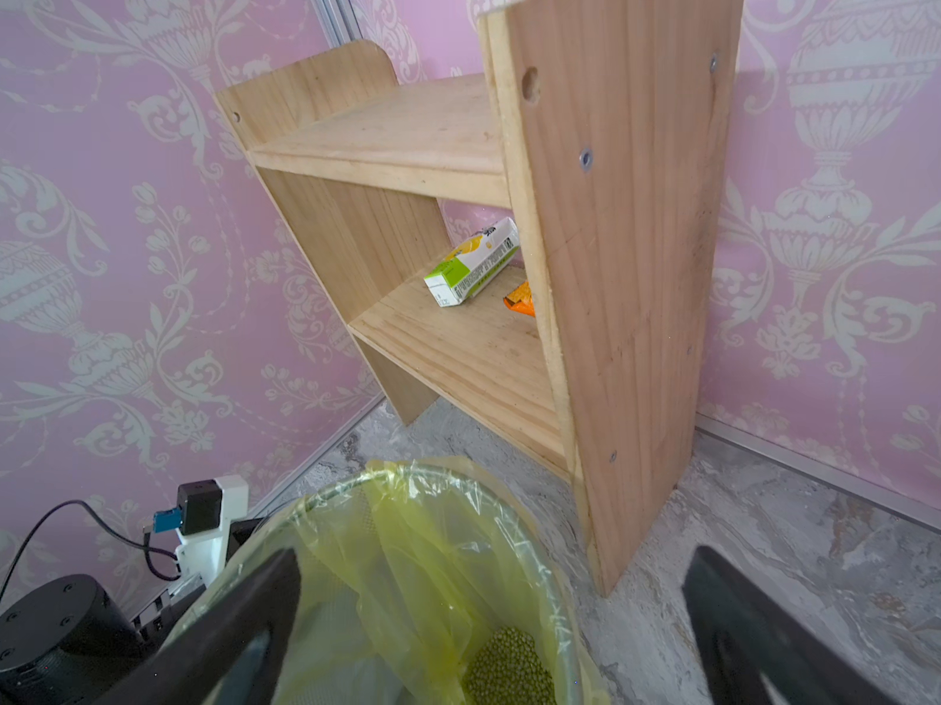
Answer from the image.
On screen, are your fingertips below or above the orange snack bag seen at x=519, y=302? below
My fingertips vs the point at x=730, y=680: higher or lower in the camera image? higher
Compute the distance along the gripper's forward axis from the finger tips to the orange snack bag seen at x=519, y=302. approx. 341 mm
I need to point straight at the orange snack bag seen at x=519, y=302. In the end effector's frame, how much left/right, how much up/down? right by 32 mm / down by 64 mm
